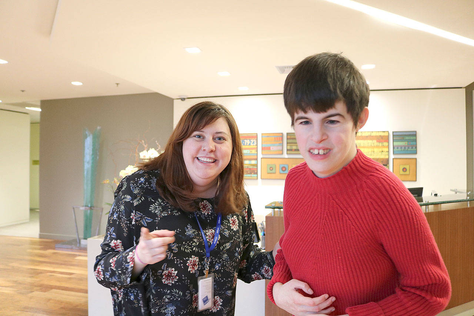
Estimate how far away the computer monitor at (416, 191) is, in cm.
321.1
